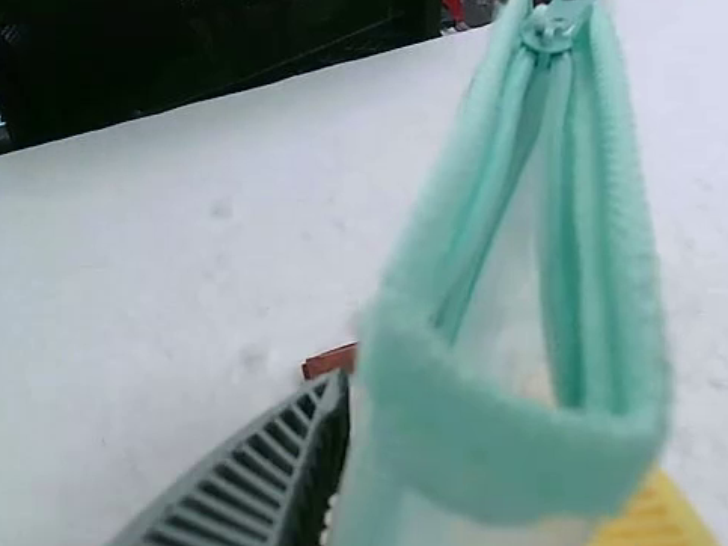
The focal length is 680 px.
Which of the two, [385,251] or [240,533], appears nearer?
[240,533]

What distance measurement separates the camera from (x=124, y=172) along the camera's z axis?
430mm

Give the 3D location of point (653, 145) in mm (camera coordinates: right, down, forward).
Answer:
(180, -79, 416)

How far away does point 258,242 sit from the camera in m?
0.38

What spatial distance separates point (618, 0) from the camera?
0.54 m

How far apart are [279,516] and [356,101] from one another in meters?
0.40

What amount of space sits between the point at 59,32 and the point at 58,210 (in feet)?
0.73

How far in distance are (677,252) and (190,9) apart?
43.6cm

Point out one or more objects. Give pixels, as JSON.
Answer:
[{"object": "mint-green pouch", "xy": [513, 344]}]

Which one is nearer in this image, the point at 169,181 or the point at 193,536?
the point at 193,536

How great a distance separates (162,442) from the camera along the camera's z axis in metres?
0.30

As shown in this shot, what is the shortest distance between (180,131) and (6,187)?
10.9 centimetres

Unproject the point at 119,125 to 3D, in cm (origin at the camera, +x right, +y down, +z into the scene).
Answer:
(-16.3, -9.8, 46.1)

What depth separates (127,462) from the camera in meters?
0.30

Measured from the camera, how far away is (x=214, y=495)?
0.10 metres

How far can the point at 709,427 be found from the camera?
0.940 ft

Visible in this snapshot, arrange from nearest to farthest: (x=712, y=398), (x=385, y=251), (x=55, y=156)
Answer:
(x=712, y=398) → (x=385, y=251) → (x=55, y=156)

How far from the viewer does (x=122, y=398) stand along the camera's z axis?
0.32 meters
